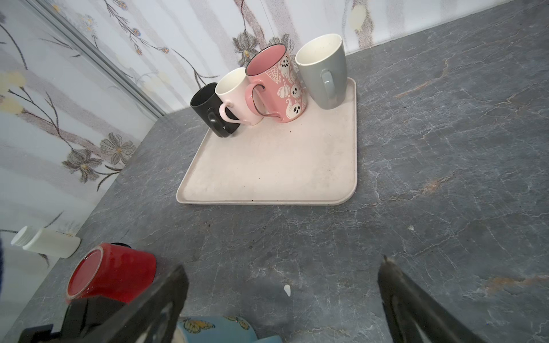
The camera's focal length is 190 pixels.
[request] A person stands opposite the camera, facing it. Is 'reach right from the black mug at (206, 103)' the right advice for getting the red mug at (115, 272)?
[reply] Yes.
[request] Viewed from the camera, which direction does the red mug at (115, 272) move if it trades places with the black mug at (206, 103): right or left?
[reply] Right.
